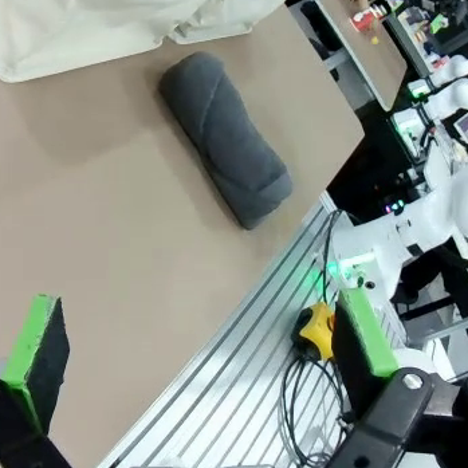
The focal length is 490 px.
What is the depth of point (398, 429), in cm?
7.9
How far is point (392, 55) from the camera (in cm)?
244.7
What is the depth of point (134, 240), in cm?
46.6
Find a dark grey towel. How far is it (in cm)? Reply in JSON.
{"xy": [250, 174], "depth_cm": 56.2}
